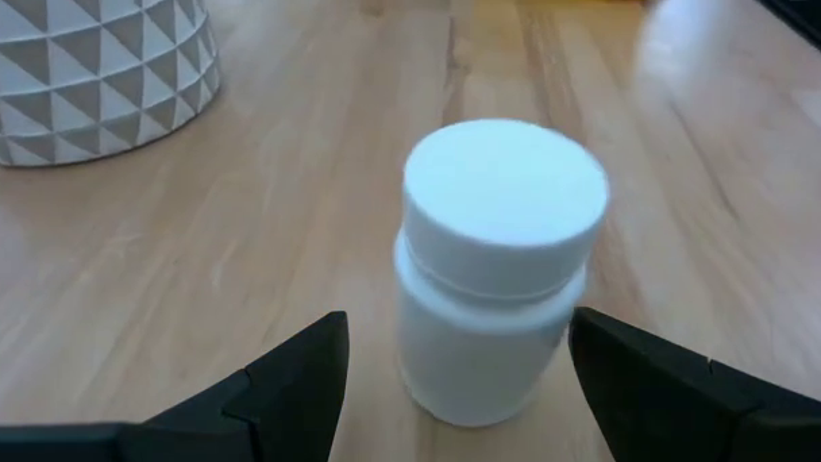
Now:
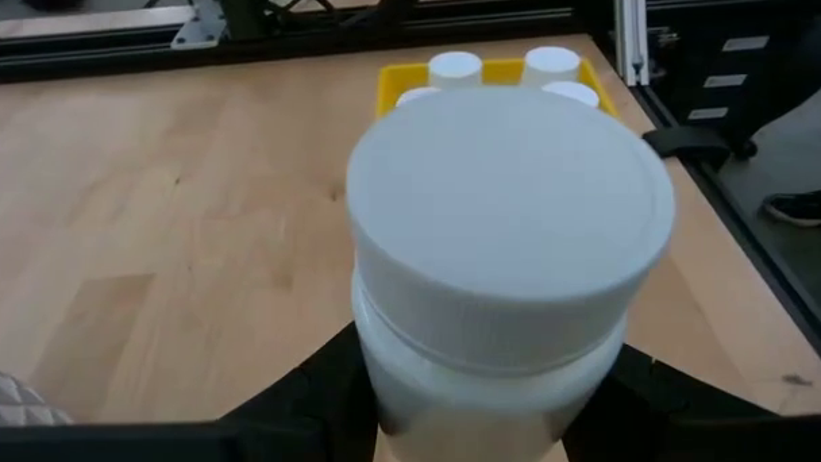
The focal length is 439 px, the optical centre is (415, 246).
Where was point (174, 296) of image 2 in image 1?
[265, 31]
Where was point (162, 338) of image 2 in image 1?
[254, 48]
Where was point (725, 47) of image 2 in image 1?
out of view
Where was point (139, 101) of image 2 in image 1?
out of view
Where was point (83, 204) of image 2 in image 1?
out of view
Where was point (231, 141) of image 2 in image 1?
out of view
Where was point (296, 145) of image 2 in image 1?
out of view
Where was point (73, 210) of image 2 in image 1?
out of view
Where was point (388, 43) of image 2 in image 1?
out of view
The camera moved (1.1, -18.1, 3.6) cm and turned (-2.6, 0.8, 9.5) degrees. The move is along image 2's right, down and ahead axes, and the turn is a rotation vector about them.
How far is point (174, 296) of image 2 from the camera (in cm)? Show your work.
Match in image 1: (265, 31)
Lens distortion: small
With the camera's turn undone = (265, 31) rotated by (2.6, -0.8, -9.5) degrees = (219, 34)
Shift in y = 34 - 296 = -262 px
Pixels from centre = 34 - 246 = -212 px
Depth = (focal length · move down - pixels from centre · move ahead) / shift = (439 · (-18.1) - (-212) · 3.6) / (-262) = (-7945.9 - (-763.2)) / (-262) = -7182.7 / (-262) = 27.4 cm
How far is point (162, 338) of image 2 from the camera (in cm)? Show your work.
Match in image 1: (254, 48)
Lens distortion: small
With the camera's turn undone = (254, 48) rotated by (2.6, -0.8, -9.5) degrees = (211, 53)
Shift in y = 53 - 338 = -285 px
Pixels from centre = 53 - 246 = -193 px
Depth = (focal length · move down - pixels from centre · move ahead) / shift = (439 · (-18.1) - (-193) · 3.6) / (-285) = (-7945.9 - (-694.8)) / (-285) = -7251.1 / (-285) = 25.4 cm
